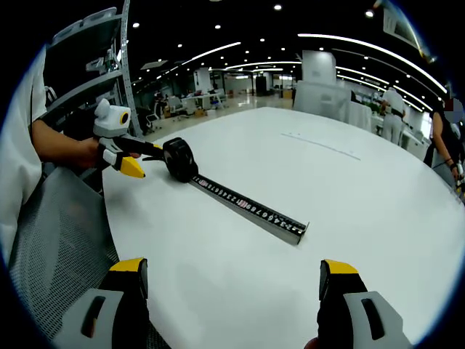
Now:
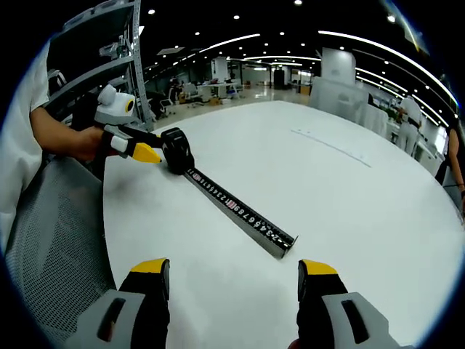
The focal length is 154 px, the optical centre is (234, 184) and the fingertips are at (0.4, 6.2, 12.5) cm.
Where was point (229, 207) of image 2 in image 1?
[242, 206]
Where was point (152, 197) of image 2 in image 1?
[159, 204]
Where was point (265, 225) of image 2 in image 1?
[278, 218]
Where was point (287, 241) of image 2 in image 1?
[301, 228]
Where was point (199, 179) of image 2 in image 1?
[206, 185]
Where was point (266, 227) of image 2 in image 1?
[279, 220]
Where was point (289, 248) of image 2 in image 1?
[303, 234]
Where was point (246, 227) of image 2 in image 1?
[260, 222]
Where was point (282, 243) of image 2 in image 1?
[297, 231]
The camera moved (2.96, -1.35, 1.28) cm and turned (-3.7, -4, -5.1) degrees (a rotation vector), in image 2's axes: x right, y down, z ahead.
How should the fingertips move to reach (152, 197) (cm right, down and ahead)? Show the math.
Match in image 1: (159, 204)
Lens distortion: too large to triangulate
Depth by eye ≈ 24.5 cm
Right of the camera ≈ -14.5 cm
Down from the camera ≈ 2.3 cm
Offset = (right, down, depth) − fingertips = (-14.5, 2.3, 24.5) − (0.4, 6.2, 12.5) = (-14.9, -3.9, 12.0) cm
Between the fingers? no
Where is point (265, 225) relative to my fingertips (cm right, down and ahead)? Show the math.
Match in image 1: (278, 218)
Lens distortion: small
Without the rotation = (278, 218) rotated by (3.7, 4, 5.1) degrees = (286, 213)
Parallax in x = 286 − 265 = 21 px
Pixels from centre = 286 − 234 = 52 px
Depth = (focal length × move right − pixels from centre × move ahead) / parallax = (154 × 2.96 − 52 × 1.28) / 21 = (455.84 − 66.56) / 21 = 389.28 / 21 = 18.5 cm
Right of the camera ≈ 3.8 cm
Down from the camera ≈ 5.2 cm
Offset = (right, down, depth) − fingertips = (3.8, 5.2, 18.5) − (0.4, 6.2, 12.5) = (3.4, -1.0, 6.0) cm
Between the fingers? no
